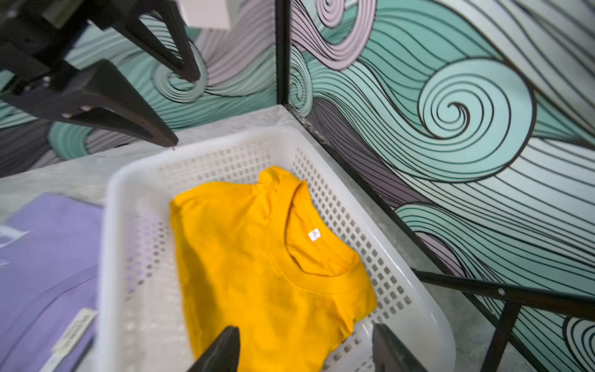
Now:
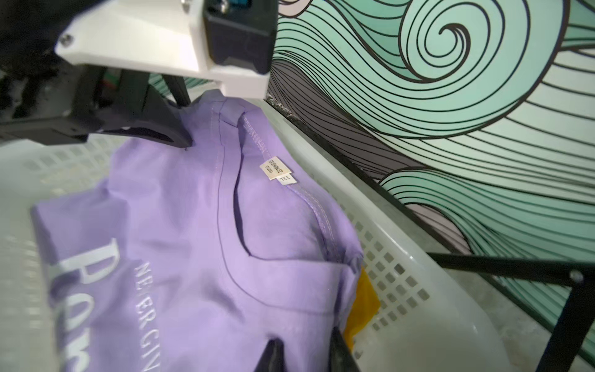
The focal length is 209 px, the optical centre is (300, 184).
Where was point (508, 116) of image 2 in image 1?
[496, 176]
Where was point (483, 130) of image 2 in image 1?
[478, 183]
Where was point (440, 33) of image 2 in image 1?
[448, 106]
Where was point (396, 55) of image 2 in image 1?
[415, 114]
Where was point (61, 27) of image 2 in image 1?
moved
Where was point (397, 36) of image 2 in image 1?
[416, 102]
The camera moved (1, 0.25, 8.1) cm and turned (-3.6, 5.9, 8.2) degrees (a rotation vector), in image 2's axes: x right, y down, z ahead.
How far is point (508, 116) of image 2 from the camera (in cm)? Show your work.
In image 1: (496, 176)
Lens distortion: small
Corrected for the turn = (496, 176) rotated by (3.6, -5.9, -8.2) degrees = (457, 140)
Parallax in x = 457 - 508 = -51 px
Pixels from centre = 457 - 300 = 157 px
Depth = (focal length * move right - pixels from centre * move ahead) / parallax = (209 * 1 - 157 * 8.1) / (-51) = (209 - 1271.7) / (-51) = -1062.7 / (-51) = 20.8 cm
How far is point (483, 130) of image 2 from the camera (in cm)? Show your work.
In image 1: (478, 183)
Lens distortion: small
Corrected for the turn = (478, 183) rotated by (3.6, -5.9, -8.2) degrees = (442, 148)
Parallax in x = 442 - 483 = -41 px
Pixels from centre = 442 - 300 = 142 px
Depth = (focal length * move right - pixels from centre * move ahead) / parallax = (209 * 1 - 142 * 8.1) / (-41) = (209 - 1150.2) / (-41) = -941.2 / (-41) = 23.0 cm
